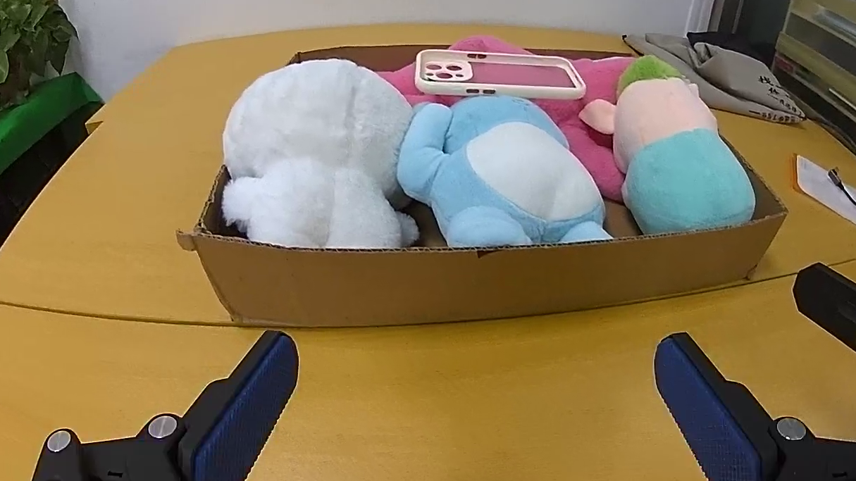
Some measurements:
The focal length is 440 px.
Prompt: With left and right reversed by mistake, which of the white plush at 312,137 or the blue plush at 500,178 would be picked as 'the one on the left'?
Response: The blue plush.

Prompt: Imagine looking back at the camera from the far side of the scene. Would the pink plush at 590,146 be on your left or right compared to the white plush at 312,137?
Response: Left.

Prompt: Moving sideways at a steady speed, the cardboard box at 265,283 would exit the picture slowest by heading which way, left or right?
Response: Right.

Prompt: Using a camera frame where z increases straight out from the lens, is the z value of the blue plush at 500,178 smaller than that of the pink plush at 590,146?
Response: Yes.

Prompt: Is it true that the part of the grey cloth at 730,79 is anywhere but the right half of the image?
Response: No.

